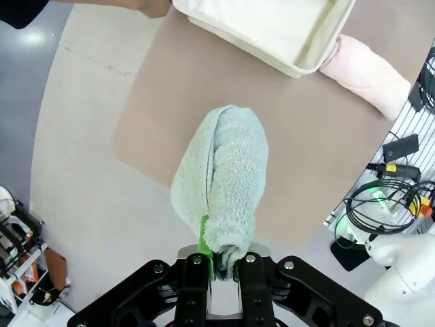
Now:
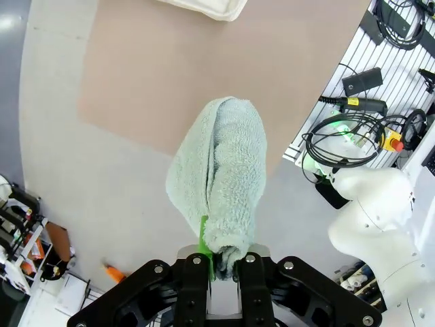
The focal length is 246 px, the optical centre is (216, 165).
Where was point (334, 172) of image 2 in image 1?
[371, 238]
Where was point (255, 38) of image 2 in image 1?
[317, 98]
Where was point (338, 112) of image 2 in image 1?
[375, 178]
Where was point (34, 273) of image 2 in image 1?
[24, 294]
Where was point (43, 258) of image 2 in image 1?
[36, 282]
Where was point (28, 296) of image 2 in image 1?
[13, 315]
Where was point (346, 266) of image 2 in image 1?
out of view
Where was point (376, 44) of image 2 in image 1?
[416, 110]
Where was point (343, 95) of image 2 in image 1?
[382, 161]
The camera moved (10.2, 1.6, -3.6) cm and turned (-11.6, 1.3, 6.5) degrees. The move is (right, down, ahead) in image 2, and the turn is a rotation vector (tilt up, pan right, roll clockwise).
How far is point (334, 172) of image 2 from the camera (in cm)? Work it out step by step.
In image 1: (371, 238)
Lens distortion: too large to triangulate
Depth ≈ 64.9 cm
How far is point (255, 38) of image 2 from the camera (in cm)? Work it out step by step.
In image 1: (317, 98)
Lens distortion: too large to triangulate
Depth ≈ 50.4 cm
